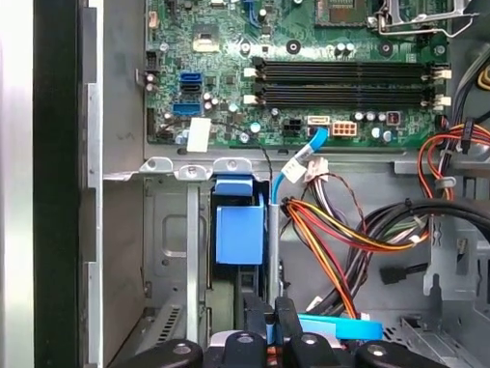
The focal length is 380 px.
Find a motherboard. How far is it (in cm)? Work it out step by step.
Pixel: (286, 33)
Endpoints: (146, 39), (447, 39)
Size in pixels = 447 - 146 = 301 px
Real size ≈ 24.9 cm
Depth = focal length × real size / size in pixels = 380 × 24.9 / 301 = 31.4 cm
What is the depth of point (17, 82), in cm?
33.8
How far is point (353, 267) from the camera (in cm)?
26.7
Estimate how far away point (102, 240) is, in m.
0.167
